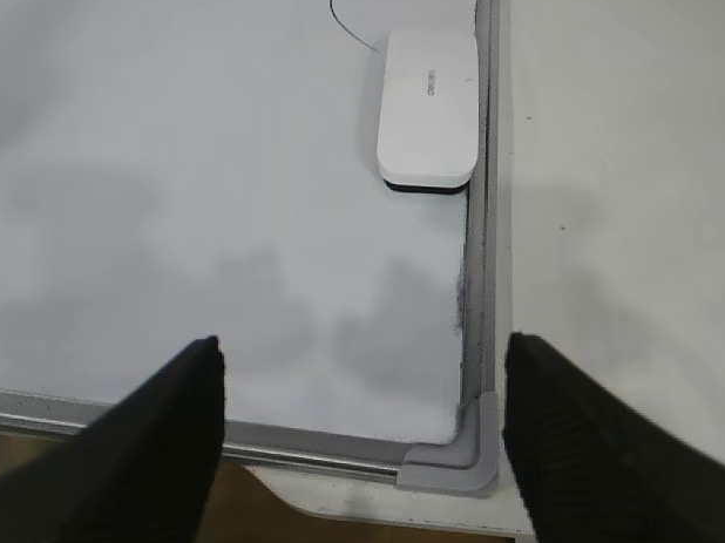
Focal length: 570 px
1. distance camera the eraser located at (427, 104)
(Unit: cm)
35.7
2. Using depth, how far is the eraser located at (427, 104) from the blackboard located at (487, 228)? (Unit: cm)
8.6
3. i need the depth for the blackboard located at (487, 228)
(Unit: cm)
35.0
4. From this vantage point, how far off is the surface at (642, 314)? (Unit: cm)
32.7
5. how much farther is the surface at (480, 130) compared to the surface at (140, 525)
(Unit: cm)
30.6
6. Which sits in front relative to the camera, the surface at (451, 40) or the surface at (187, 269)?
surface at (187, 269)
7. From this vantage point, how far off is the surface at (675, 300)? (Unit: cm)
33.1
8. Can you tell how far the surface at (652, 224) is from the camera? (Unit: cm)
35.6
